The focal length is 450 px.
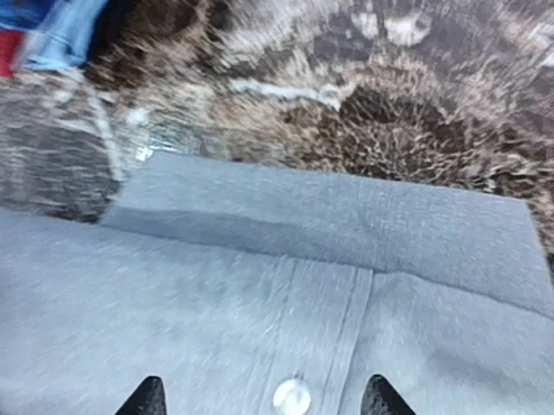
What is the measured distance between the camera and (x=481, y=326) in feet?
0.453

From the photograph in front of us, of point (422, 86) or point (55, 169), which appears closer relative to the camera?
point (422, 86)

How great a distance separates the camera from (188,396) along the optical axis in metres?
0.148

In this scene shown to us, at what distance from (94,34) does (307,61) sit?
9.5 cm

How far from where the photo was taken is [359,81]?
0.153 m

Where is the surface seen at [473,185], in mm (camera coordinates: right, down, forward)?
(68, -7, 145)

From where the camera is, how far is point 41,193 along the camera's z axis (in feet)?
0.592

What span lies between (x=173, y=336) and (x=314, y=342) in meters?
0.050

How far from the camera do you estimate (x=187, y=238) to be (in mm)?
160

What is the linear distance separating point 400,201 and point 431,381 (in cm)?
6.3

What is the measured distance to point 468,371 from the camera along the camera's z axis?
0.136 m

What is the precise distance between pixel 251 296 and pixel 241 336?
14 millimetres

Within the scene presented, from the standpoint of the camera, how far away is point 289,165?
6.23 inches

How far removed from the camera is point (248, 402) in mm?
145

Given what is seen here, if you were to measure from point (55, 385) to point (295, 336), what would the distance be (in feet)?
0.335

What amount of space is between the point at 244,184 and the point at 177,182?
0.088ft

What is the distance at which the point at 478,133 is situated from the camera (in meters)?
0.145

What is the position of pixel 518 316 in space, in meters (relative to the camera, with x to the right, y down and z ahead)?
(0.083, 0.039, 0.137)

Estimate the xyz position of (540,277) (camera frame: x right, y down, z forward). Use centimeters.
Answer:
(9.3, 2.6, 13.8)

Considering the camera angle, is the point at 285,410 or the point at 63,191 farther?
the point at 63,191

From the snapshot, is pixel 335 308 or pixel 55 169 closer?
pixel 335 308
